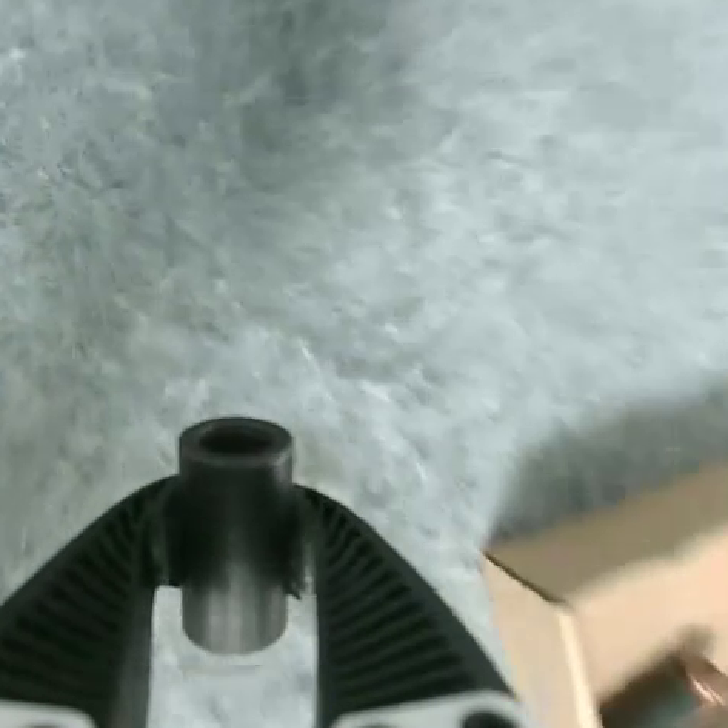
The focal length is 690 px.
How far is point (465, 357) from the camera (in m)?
0.249
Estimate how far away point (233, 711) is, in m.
0.242
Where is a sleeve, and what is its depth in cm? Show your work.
Position in the image: (236, 540)
Opposite edges: (159, 536), (308, 536)
Span in the image = 308 - 159 = 149 px
Actual span ≈ 2.5 cm
Distance from the camera = focal length × actual span / span in the image = 690 × 2.5 / 149 = 11.6 cm
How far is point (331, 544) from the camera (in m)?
0.111
